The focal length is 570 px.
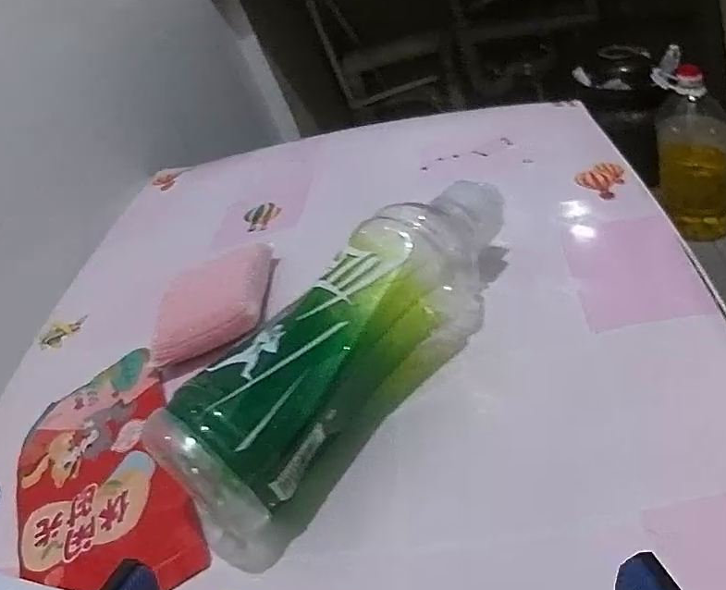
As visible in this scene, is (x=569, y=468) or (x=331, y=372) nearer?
(x=569, y=468)

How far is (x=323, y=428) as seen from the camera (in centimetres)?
23.8

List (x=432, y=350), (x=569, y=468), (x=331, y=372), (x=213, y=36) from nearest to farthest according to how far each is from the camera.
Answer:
(x=569, y=468), (x=331, y=372), (x=432, y=350), (x=213, y=36)

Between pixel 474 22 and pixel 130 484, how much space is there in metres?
1.408

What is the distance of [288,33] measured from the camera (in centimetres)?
135.6

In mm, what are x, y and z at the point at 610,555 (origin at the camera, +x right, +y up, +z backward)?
(90, -91, -176)

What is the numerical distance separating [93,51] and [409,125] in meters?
0.508

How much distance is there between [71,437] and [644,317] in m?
0.367

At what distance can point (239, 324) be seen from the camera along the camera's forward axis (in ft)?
1.162

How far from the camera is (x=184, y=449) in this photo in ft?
0.683

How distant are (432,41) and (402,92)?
0.196 metres

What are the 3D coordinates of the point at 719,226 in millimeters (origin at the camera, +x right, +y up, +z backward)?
(702, 171, -977)

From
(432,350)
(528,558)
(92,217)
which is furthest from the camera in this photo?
(92,217)

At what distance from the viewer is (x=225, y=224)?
540 millimetres

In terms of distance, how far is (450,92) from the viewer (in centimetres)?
157.3

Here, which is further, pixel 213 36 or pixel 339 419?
pixel 213 36

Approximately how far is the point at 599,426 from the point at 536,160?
26.8 centimetres

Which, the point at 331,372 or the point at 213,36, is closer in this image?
the point at 331,372

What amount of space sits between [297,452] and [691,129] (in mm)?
1017

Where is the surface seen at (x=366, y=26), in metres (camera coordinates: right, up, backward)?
(0.002, 0.803, -1.557)

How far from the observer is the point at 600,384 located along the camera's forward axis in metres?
0.241

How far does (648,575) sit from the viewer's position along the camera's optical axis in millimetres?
83

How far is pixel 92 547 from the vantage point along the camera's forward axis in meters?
0.260
